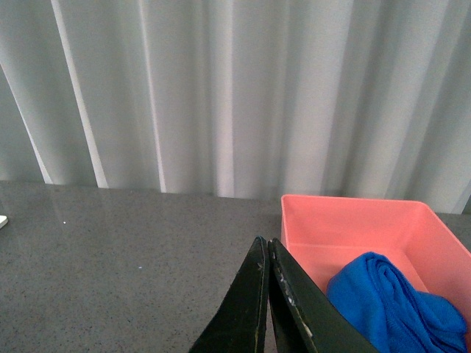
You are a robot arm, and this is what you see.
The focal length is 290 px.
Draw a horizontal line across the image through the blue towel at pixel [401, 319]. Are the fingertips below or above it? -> Above.
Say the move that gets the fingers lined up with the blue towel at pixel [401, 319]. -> Right by 0.176 m; down by 0.226 m.
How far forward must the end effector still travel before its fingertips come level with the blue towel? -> 0.126 m.
